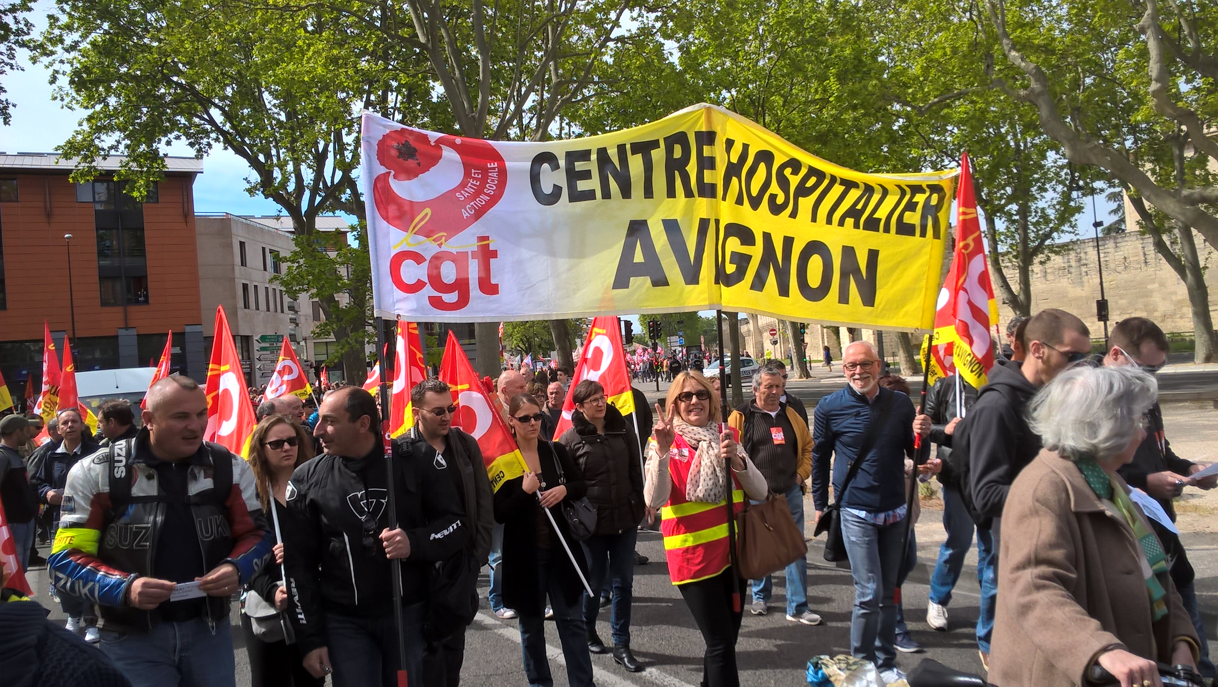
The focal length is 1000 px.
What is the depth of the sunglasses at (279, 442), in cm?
440.0
